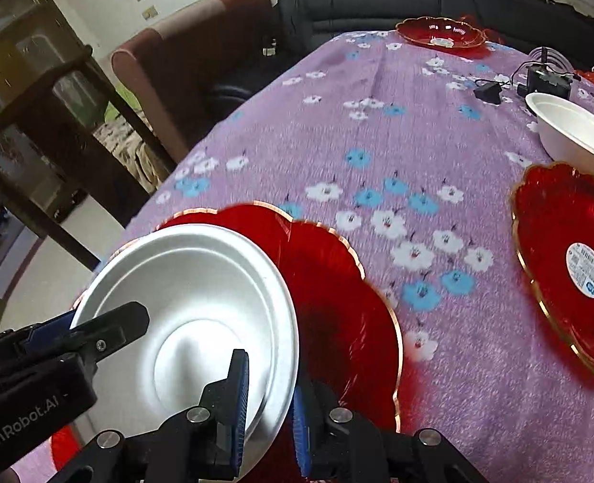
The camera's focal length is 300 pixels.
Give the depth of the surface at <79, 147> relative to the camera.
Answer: Around 20.8 inches
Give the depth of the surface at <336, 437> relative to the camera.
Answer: Around 2.7 inches
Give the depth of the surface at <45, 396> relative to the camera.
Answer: Around 2.1 inches
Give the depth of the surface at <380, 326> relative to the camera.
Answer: Around 4.4 inches
